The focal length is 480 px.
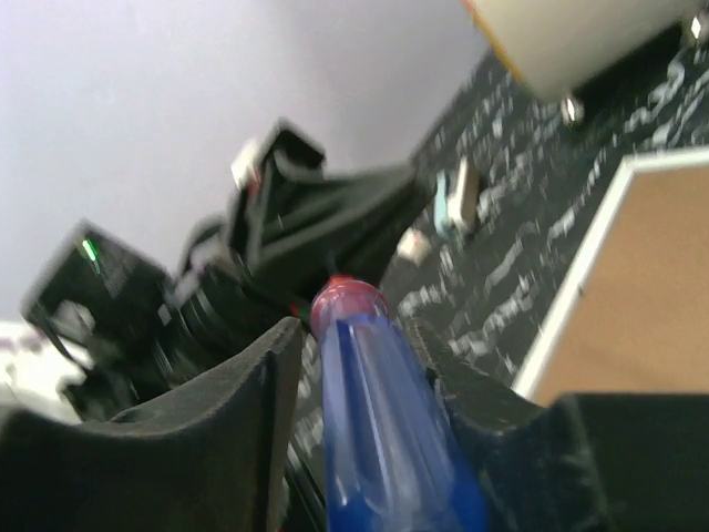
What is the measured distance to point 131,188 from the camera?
0.67 m

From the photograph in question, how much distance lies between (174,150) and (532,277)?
51.4 cm

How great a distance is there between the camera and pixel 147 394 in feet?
0.98

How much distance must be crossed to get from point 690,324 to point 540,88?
270mm

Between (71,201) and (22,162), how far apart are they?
0.226ft

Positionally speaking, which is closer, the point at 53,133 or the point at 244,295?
the point at 244,295

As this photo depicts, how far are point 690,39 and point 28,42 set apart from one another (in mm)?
732

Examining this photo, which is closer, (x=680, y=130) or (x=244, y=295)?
(x=244, y=295)

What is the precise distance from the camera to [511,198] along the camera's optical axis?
522mm

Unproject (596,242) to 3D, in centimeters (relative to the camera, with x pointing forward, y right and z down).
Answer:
(38.7, 20.0, -2.0)

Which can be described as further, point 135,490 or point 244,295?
point 244,295

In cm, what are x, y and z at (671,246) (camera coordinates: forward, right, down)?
(33.1, 22.7, -1.4)

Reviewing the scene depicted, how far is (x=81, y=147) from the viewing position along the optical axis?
64.1cm

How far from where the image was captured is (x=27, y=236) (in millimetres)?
637

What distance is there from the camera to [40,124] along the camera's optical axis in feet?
2.03

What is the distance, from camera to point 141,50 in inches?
25.40

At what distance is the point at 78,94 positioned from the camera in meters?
0.63
